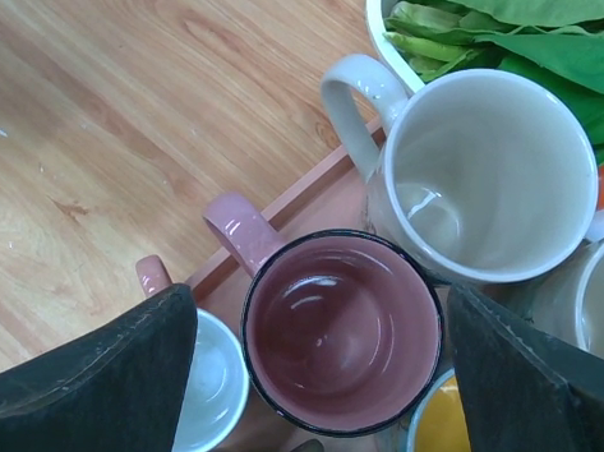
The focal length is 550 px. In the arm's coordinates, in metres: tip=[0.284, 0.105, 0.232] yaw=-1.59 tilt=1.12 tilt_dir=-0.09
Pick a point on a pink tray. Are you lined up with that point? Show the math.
Pink tray: pixel (321, 202)
Spot straight below the gripper: (278, 336)
Offset right in the image: about 0.027 m
Offset up in the image: about 0.088 m
Image right, in the arm's axes = (cos(yaw), sin(yaw)) = (cos(-1.59), sin(-1.59)) = (-0.019, -1.000)
Image up, in the arm's axes = (-sin(yaw), cos(yaw)) = (1.000, -0.019)
Move = offset right * image right + offset up * image up = 0.027 * (-0.019, -1.000) + 0.088 * (1.000, -0.019) = (0.087, -0.029) m
Goal = tip + move = (0.284, 0.105) + (0.087, -0.029) = (0.371, 0.076) m
Distance to move = sqrt(0.087^2 + (-0.029)^2) = 0.092 m
Lined up (within 0.02 m)? 0.092 >= 0.02, so no
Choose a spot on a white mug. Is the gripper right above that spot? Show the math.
White mug: pixel (479, 176)
Spot straight below the gripper: (278, 336)
Offset right in the image: about 0.112 m
Offset up in the image: about 0.088 m
Image right, in the arm's axes = (cos(yaw), sin(yaw)) = (cos(-1.59), sin(-1.59)) = (-0.019, -1.000)
Image up, in the arm's axes = (-sin(yaw), cos(yaw)) = (1.000, -0.019)
Move = offset right * image right + offset up * image up = 0.112 * (-0.019, -1.000) + 0.088 * (1.000, -0.019) = (0.086, -0.114) m
Goal = tip + move = (0.284, 0.105) + (0.086, -0.114) = (0.370, -0.009) m
Distance to move = sqrt(0.086^2 + (-0.114)^2) = 0.143 m
Lined up (within 0.02 m)? 0.143 >= 0.02, so no
